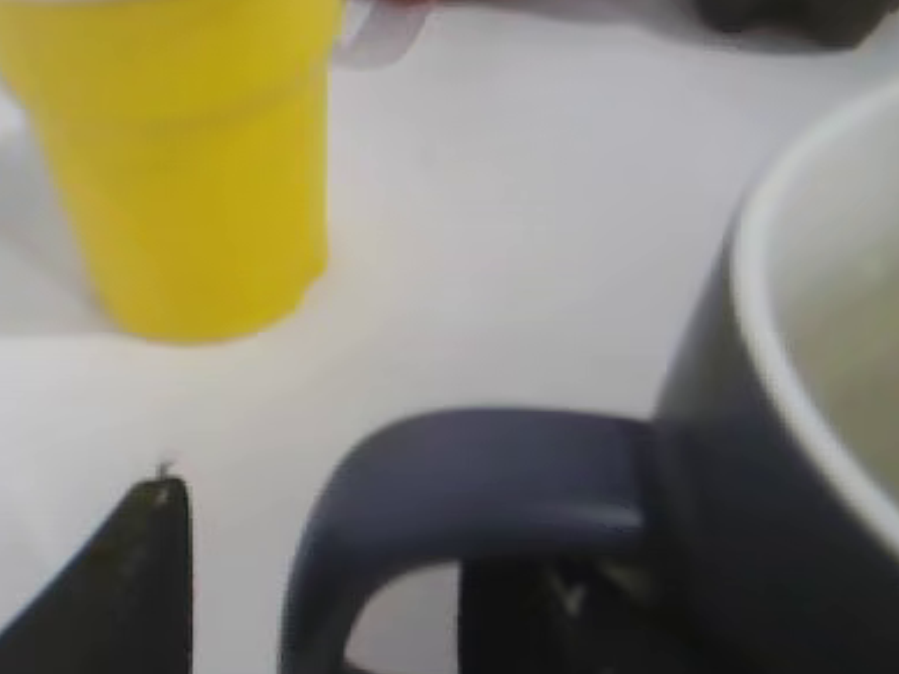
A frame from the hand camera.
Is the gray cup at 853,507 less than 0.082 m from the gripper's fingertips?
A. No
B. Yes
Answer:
B. Yes
